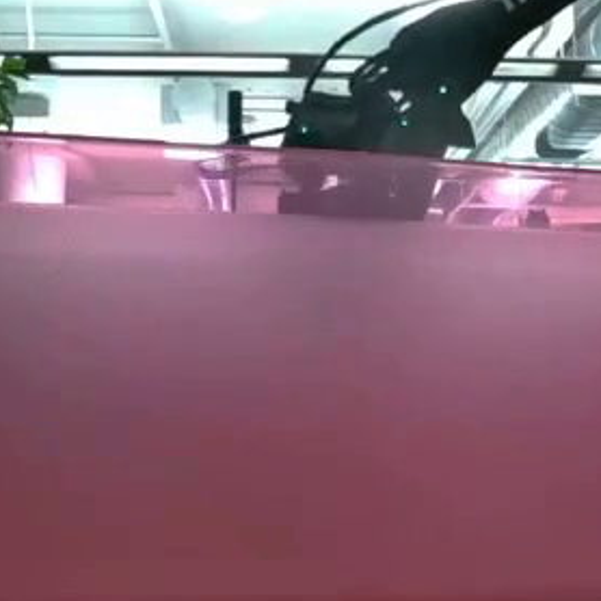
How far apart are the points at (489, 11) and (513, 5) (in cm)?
1.7
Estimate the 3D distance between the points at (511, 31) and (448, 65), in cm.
5.8
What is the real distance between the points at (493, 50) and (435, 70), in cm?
5.3
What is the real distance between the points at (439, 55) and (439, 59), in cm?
0.3
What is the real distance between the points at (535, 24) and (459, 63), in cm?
7.1
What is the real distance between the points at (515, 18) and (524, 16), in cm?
0.8
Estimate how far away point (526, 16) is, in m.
0.529
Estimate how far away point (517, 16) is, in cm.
52.4
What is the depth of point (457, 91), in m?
0.566
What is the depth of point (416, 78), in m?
0.547
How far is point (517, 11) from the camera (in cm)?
52.1
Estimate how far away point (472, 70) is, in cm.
55.1
